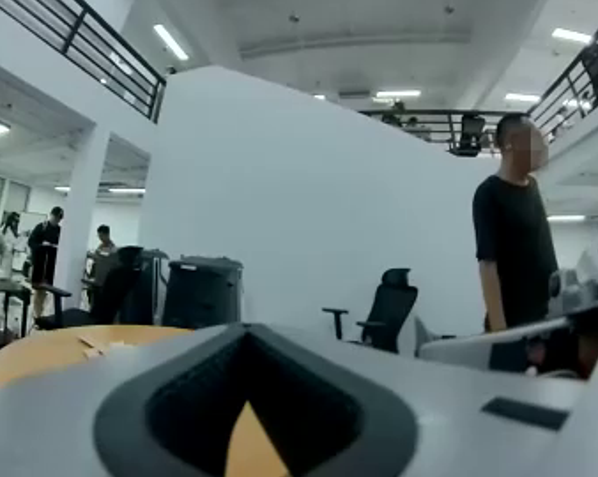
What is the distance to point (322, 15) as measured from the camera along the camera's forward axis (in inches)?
170.53

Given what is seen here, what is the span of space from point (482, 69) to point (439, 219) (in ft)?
16.803

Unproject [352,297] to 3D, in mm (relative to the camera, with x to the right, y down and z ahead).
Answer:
(508, 559, 2549)

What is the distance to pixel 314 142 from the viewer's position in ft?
8.900

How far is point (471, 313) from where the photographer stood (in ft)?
8.086

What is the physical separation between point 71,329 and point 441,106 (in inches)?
363.44

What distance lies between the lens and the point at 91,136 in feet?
6.943

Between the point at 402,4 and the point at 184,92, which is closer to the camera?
the point at 184,92

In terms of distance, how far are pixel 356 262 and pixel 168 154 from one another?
8.371ft

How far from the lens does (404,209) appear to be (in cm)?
257.0

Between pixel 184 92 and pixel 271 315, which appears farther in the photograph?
pixel 184 92

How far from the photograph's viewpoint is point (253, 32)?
4.790m

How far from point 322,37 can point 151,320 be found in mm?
6244

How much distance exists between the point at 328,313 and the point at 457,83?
7.129 meters

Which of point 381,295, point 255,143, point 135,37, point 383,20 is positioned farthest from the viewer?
point 383,20

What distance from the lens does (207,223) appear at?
9.180 ft

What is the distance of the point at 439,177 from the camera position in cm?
255.4

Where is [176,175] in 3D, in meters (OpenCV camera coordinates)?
(-1.479, -0.740, 2.929)

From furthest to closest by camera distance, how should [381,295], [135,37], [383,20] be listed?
[383,20], [135,37], [381,295]

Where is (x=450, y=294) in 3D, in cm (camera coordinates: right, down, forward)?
(144.8, 55.7, 248.8)

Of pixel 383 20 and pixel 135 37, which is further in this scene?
pixel 383 20

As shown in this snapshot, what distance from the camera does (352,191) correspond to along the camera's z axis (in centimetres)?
263.0

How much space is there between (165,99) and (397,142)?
3079 mm
